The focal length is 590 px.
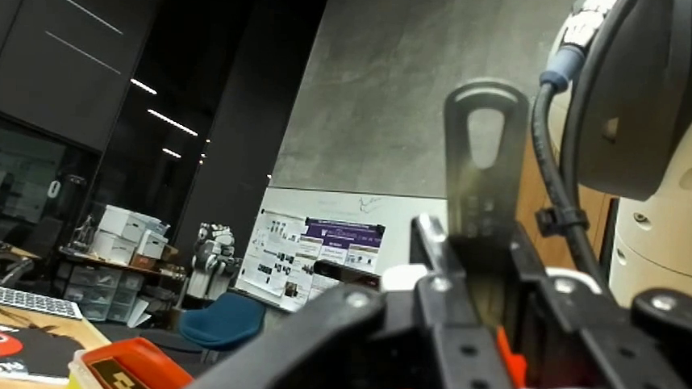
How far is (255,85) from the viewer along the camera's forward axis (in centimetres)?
713.6

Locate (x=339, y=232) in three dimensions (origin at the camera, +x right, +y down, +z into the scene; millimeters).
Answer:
(-54, 350, 5501)

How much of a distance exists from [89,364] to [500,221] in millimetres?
566

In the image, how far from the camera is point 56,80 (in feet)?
19.713

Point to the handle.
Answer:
(485, 144)

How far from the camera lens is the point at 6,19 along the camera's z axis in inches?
224.33

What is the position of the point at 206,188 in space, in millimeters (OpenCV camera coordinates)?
(-1623, -69, 6943)

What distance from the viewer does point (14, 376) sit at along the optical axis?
73.5cm

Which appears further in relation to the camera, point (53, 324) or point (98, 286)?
point (98, 286)

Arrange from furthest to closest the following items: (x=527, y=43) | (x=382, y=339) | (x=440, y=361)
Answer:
(x=527, y=43) → (x=382, y=339) → (x=440, y=361)

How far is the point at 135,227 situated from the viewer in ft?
21.979

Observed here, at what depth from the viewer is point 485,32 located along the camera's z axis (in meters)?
4.672

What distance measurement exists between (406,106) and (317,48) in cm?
193.6

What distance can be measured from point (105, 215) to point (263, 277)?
5.955 feet

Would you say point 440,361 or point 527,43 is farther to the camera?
point 527,43

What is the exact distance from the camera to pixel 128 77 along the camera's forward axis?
643.3cm

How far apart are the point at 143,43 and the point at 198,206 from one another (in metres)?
1.887

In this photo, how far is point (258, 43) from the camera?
23.419ft
